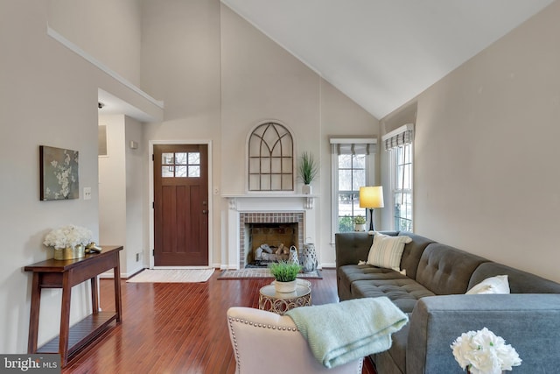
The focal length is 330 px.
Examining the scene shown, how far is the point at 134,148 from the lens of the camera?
16.5 feet

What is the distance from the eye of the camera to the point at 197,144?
536 cm

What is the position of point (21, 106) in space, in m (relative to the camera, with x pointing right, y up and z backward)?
(-1.99, 0.62, -2.50)

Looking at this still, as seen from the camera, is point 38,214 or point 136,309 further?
point 136,309

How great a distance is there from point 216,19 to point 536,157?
4.94m

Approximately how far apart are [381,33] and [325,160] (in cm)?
246

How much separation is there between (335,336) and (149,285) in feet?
13.0

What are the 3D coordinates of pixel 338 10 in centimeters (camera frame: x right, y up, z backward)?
(58, 174, -323)

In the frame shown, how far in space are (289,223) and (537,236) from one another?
3851mm

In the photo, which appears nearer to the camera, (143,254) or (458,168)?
(458,168)

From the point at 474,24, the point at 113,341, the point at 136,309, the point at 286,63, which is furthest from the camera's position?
the point at 286,63

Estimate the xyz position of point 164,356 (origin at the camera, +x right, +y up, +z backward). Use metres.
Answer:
(-0.92, -1.35, -2.59)

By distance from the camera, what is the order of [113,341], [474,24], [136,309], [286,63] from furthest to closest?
[286,63]
[136,309]
[113,341]
[474,24]

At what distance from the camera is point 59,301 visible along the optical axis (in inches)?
114

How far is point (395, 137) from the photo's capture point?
4426mm

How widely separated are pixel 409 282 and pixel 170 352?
7.04ft

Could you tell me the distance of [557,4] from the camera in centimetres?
184

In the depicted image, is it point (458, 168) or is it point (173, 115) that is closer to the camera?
point (458, 168)

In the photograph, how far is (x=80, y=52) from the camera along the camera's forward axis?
125 inches

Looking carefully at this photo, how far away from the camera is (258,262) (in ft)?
18.1

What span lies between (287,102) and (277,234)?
2237mm

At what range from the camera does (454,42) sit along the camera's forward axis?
260cm

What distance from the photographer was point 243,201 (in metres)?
5.17
